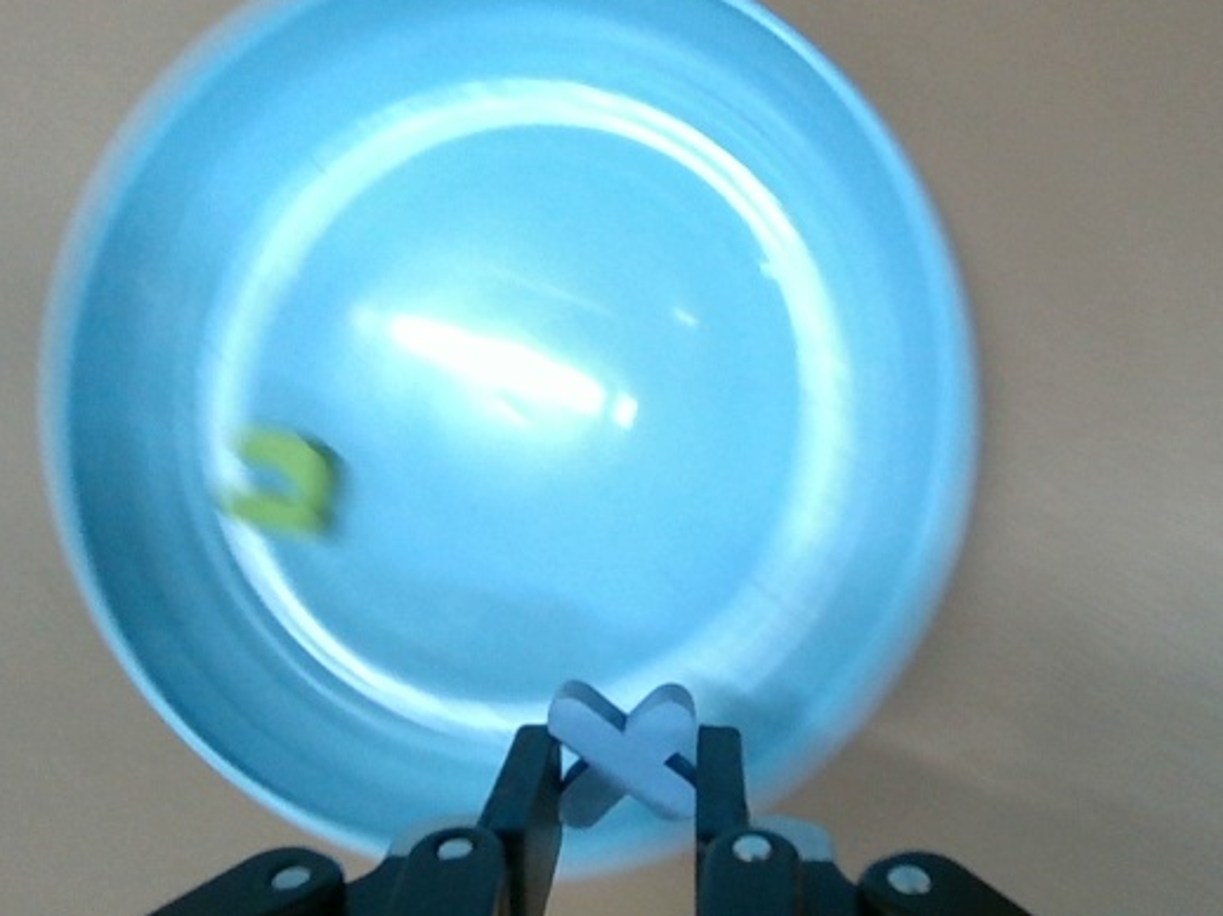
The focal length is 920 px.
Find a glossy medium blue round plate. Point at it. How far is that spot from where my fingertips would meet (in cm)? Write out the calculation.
Where the fingertips would meet: at (625, 814), depth ≈ 16.4 cm
Glossy medium blue round plate: at (511, 329), depth ≈ 21.4 cm
Ahead = object depth - fingertip depth = 21.4 - 16.4 = 5.0 cm
Right of the fingertips ≈ -3.0 cm
Down from the fingertips ≈ -9.5 cm
Distance = √(ahead² + right² + down²) = √(5.0² + (-3.0)² + (-9.5)²) = 11.1 cm
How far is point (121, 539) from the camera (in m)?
0.21
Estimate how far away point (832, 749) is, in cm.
21.0
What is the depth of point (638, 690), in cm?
20.6
